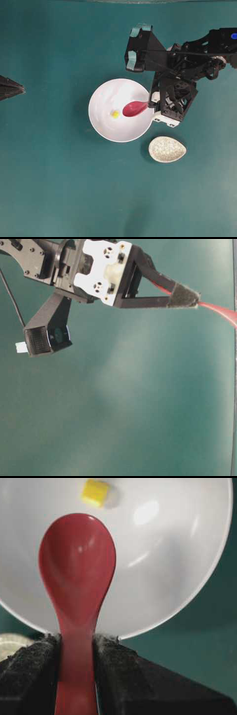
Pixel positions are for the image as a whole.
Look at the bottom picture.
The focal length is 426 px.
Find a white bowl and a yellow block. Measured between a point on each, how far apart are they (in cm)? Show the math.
White bowl: pixel (1, 579), depth ≈ 24.6 cm
Yellow block: pixel (95, 492), depth ≈ 26.2 cm
Gap in the image plane ≈ 7.8 cm
Depth gap = 26.2 - 24.6 = 1.6 cm
Total distance = sqrt(gap in the image plane^2 + depth gap^2) = sqrt(7.8^2 + 1.6^2) = 8.0 cm
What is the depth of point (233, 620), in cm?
28.1
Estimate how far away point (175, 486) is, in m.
0.251
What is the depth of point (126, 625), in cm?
23.9
